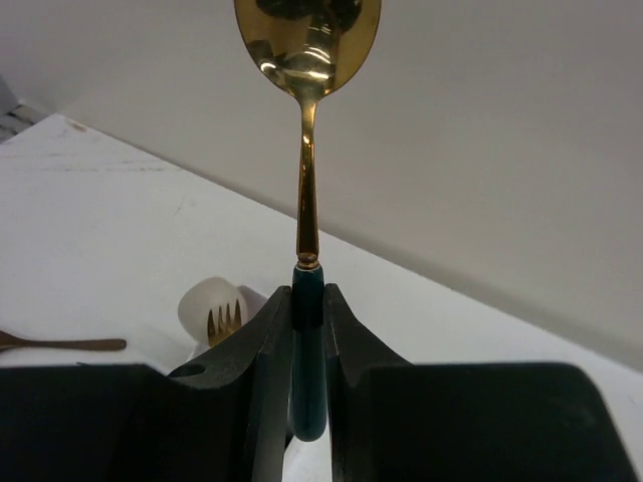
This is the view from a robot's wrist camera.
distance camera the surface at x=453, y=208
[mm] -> approximately 401 millimetres
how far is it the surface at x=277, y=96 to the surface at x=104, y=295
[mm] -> approximately 282 millimetres
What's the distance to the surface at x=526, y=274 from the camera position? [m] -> approximately 0.420 metres
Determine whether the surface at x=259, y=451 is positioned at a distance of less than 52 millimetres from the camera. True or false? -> false
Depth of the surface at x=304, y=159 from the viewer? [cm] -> approximately 12.3 centimetres
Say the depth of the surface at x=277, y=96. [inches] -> approximately 15.7 inches
